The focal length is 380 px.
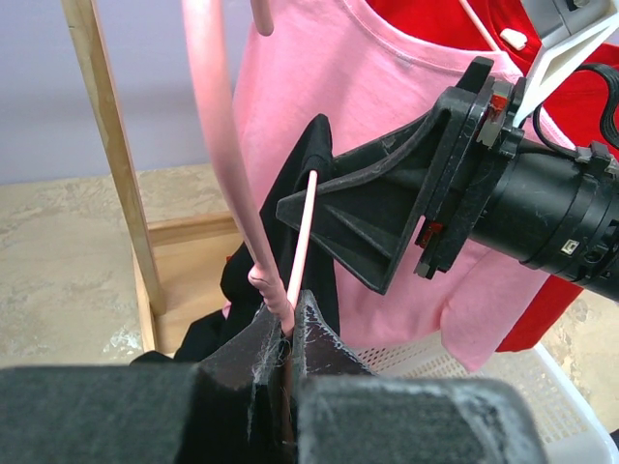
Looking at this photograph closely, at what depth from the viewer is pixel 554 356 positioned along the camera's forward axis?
649mm

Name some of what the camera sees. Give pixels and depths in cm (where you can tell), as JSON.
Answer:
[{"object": "pink hanger", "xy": [261, 261]}, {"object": "black shirt", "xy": [305, 164], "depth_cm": 23.8}]

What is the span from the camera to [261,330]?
3.89 inches

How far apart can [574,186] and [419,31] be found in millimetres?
350

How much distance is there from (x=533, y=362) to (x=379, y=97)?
0.438 m

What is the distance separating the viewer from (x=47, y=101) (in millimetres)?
578

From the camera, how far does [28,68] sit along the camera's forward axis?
53.5 centimetres

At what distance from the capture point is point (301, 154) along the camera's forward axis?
261 millimetres

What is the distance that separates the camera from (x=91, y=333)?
527mm

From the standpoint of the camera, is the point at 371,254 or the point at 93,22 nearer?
the point at 371,254

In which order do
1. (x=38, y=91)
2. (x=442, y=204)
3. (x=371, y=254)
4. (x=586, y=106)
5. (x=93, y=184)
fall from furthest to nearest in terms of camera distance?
(x=93, y=184)
(x=38, y=91)
(x=586, y=106)
(x=371, y=254)
(x=442, y=204)

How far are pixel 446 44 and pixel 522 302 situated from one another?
0.292m

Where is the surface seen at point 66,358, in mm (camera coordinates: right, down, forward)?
(-334, 165, 500)

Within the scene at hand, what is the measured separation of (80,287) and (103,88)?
0.401 m

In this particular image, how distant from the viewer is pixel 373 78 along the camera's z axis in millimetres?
373

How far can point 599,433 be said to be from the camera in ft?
1.559

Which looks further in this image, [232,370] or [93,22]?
[93,22]

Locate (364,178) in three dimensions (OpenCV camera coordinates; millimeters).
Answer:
(23, -27, 177)
